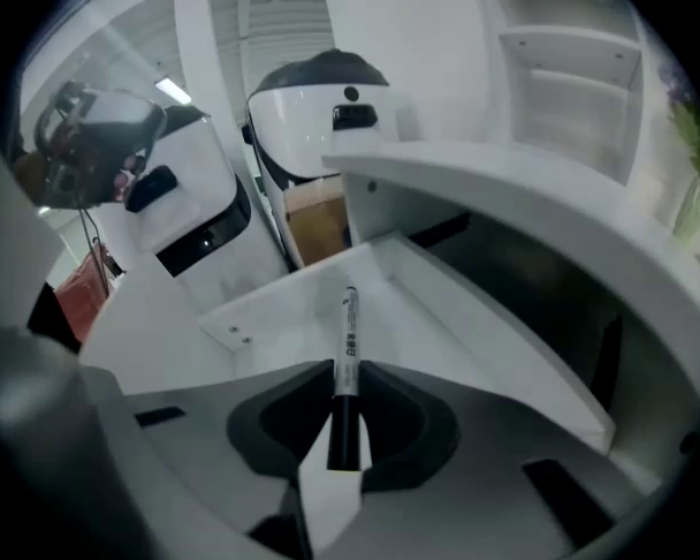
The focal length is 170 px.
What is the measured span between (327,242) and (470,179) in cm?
31.3

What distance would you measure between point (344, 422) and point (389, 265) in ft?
0.671

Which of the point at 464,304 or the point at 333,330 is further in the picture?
the point at 333,330

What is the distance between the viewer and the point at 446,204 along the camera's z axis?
26.2 cm

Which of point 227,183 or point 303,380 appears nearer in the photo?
point 303,380

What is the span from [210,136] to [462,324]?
0.741m

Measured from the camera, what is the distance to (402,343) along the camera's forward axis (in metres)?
0.201

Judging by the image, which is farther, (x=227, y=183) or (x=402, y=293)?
(x=227, y=183)

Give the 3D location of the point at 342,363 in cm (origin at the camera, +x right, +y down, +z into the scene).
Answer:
(-0.5, 5.7, 11.2)

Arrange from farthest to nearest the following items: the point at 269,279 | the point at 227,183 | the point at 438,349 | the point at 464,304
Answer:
1. the point at 269,279
2. the point at 227,183
3. the point at 438,349
4. the point at 464,304

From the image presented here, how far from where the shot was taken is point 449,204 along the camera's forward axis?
0.266 metres

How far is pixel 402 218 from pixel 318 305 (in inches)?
6.91

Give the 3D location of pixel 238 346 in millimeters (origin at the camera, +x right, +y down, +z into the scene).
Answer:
(-163, 99, 222)

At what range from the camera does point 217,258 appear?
48.3 cm

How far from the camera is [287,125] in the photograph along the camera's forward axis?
1.273 ft

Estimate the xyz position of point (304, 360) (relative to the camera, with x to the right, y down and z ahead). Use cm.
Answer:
(-5.8, 10.2, 20.7)

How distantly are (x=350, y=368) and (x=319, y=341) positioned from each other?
0.120 m

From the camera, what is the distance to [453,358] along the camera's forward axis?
17.5 cm

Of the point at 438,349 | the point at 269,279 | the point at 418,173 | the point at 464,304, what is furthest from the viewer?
the point at 269,279

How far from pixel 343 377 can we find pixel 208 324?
192 millimetres

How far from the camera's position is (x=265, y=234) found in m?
0.635

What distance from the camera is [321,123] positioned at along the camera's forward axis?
401 mm

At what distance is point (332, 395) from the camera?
0.104 meters
